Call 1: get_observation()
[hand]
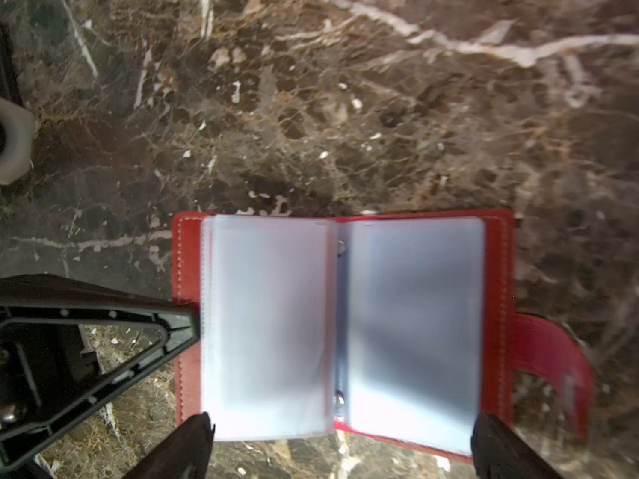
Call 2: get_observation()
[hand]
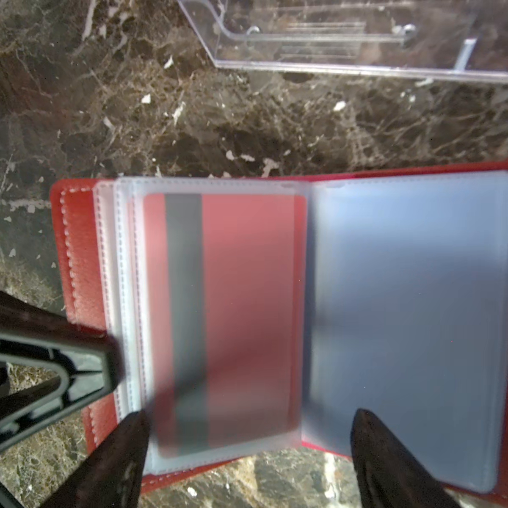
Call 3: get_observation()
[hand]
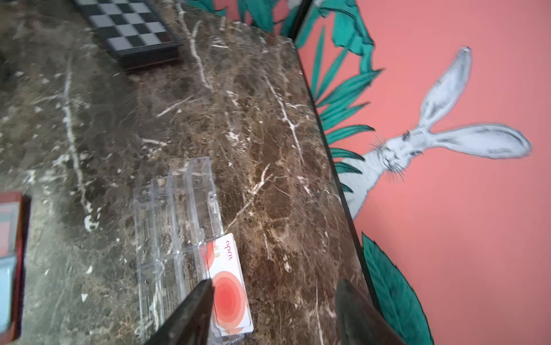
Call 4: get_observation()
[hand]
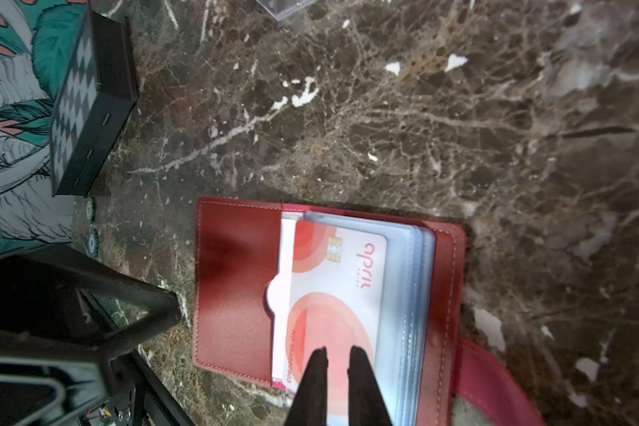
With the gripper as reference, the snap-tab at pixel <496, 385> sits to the right.
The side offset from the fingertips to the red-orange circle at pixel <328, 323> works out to 0.002 metres left.
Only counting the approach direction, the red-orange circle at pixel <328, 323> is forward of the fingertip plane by 0.036 metres.
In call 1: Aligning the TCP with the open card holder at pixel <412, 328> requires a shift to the right.
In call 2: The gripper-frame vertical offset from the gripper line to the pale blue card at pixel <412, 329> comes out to 0.026 metres up.
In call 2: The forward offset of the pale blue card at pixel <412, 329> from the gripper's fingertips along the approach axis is 0.014 metres.
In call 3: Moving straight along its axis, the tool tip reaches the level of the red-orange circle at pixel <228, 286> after 0.077 metres.
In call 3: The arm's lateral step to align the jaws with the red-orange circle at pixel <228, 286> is 0.047 metres left.
